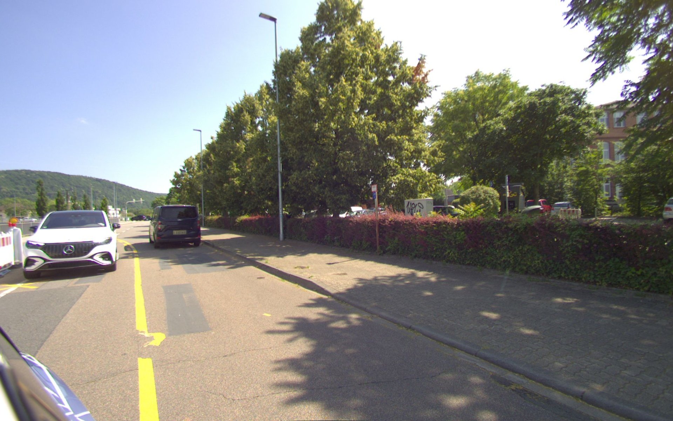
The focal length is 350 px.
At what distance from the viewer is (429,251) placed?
872cm

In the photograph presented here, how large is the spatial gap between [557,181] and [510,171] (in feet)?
72.9

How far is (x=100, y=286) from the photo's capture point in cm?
737

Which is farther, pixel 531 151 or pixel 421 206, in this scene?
pixel 531 151

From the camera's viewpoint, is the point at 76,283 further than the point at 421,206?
No

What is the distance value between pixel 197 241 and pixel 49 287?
7958mm

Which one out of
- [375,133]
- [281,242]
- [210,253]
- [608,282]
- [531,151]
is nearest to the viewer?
[608,282]

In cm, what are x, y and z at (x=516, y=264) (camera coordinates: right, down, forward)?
(361, 104, 684)

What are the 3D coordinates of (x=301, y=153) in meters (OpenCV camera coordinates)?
(-1.18, -2.16, 13.92)

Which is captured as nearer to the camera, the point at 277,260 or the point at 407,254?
the point at 407,254

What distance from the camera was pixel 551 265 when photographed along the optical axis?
628 centimetres

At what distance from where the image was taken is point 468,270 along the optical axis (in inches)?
295

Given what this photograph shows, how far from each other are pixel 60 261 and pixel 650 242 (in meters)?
12.0

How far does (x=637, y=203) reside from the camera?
2776cm

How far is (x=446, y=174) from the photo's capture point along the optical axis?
25.1 metres

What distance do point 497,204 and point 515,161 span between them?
7677 millimetres

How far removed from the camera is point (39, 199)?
3993cm

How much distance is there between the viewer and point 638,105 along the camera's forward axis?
8098 millimetres

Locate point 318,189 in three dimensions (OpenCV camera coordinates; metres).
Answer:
(-0.51, -0.74, 13.44)

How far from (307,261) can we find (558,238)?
20.2 feet

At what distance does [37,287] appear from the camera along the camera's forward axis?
7444 millimetres

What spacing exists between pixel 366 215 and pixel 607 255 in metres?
6.55

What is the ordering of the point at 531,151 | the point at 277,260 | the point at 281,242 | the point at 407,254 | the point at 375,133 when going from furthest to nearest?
the point at 531,151, the point at 281,242, the point at 375,133, the point at 277,260, the point at 407,254
